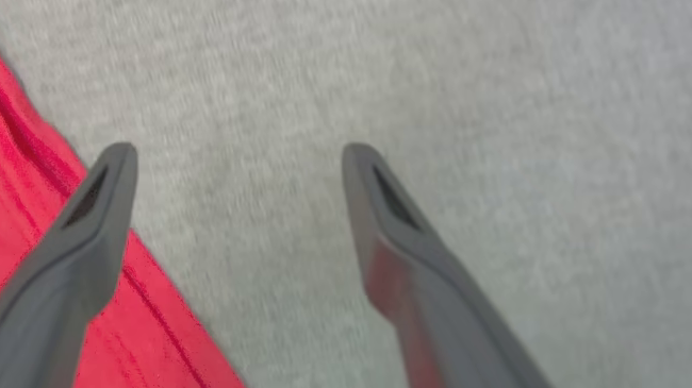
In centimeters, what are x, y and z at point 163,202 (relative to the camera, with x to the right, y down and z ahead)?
(-5.4, 0.3, 14.9)

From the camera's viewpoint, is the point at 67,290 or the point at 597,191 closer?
the point at 67,290

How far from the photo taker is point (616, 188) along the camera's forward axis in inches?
6.49

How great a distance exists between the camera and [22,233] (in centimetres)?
14.3

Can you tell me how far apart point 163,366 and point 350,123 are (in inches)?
3.52

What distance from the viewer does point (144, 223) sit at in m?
0.15

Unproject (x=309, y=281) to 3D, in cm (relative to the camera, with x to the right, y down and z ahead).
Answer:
(-1.1, 2.5, 15.4)

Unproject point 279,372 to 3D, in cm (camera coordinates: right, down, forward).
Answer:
(-1.9, 5.0, 15.3)

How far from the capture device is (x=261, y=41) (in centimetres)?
15.5

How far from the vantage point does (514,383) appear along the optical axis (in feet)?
0.23

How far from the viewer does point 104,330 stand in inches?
5.71

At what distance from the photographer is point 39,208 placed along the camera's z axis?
0.474 ft

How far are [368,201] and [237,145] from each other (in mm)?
71

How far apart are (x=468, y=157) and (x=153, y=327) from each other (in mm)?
104

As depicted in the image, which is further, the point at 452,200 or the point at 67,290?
the point at 452,200

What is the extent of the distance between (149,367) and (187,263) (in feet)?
0.10

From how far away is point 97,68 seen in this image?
148mm

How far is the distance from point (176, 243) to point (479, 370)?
10.2 centimetres

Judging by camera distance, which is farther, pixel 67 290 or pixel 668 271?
pixel 668 271

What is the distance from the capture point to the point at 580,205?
0.536 feet

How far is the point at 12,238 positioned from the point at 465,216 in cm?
13.4
